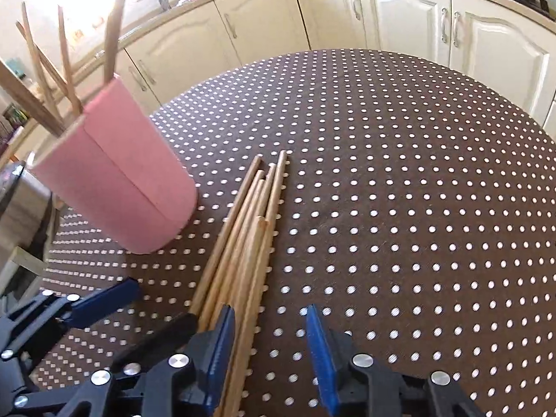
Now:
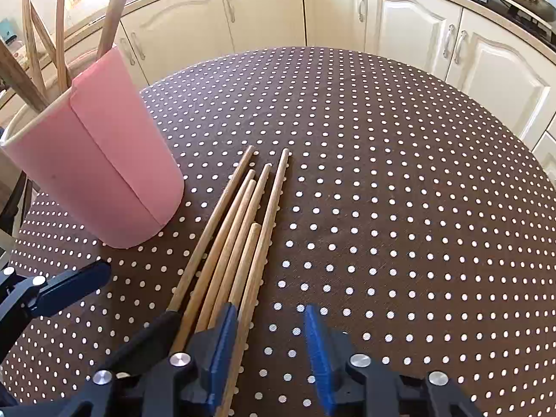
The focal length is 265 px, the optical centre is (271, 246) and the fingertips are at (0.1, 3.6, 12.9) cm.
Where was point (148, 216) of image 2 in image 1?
[165, 222]
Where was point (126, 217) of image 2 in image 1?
[142, 224]
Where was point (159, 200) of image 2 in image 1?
[174, 207]
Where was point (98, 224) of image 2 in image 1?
[120, 233]
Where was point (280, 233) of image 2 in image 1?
[284, 223]
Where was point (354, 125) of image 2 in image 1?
[349, 117]
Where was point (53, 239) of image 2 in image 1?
[82, 254]
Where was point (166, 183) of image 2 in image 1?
[179, 191]
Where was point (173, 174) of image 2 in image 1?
[186, 183]
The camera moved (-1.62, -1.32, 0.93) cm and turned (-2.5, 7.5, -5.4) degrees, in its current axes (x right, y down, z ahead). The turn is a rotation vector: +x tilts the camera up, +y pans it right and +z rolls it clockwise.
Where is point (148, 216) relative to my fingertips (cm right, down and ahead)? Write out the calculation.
Match in image 1: (165, 222)
Lens distortion: too large to triangulate
Estimated depth: about 14.5 cm
Right of the camera: about -7.3 cm
Down from the camera: about -1.8 cm
From the fingertips = (right, down, depth) - fingertips = (-7.3, -1.8, 14.5) - (0.1, 3.6, 12.9) = (-7.4, -5.4, 1.6) cm
Is that point where the fingertips would close? no
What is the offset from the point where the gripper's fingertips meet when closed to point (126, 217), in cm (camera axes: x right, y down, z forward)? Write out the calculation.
Match in image 1: (142, 224)
Lens distortion: too large to triangulate
Estimated depth: about 13.5 cm
Right of the camera: about -8.3 cm
Down from the camera: about -1.6 cm
From the fingertips = (right, down, depth) - fingertips = (-8.3, -1.6, 13.5) - (0.1, 3.6, 12.9) = (-8.4, -5.2, 0.6) cm
Is that point where the fingertips would close? no
